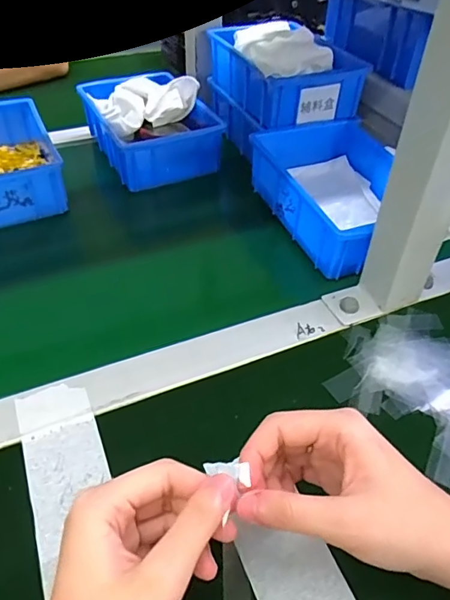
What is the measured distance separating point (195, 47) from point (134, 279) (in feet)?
1.348

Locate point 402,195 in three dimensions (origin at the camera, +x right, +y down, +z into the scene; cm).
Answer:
(13.8, -8.1, 37.4)

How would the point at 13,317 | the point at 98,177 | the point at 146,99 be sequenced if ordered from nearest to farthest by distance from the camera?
the point at 146,99, the point at 98,177, the point at 13,317

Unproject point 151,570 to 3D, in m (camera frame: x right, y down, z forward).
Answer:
(-0.031, 0.113, 0.201)

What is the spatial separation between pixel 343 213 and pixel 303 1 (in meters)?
0.836

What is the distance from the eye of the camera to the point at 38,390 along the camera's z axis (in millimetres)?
373

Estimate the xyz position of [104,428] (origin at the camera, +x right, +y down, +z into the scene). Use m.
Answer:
(-0.088, 0.094, 0.353)

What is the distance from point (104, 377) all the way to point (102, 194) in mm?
430

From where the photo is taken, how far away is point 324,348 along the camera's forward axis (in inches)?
15.95

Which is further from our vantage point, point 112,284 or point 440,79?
point 112,284

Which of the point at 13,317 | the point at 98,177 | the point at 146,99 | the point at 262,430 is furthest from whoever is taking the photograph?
the point at 13,317

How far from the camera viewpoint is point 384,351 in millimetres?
402

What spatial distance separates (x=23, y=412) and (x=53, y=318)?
544mm

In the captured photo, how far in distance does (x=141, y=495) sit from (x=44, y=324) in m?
0.700

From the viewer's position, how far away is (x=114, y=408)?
14.33 inches

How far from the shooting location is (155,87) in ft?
2.070

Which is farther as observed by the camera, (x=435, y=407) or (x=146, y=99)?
(x=146, y=99)

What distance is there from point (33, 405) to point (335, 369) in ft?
0.779

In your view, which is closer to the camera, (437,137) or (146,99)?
(437,137)

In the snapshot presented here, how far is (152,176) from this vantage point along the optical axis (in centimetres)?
58.3

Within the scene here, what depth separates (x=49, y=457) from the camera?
1.097ft

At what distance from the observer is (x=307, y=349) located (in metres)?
0.402

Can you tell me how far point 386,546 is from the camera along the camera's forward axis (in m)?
0.217
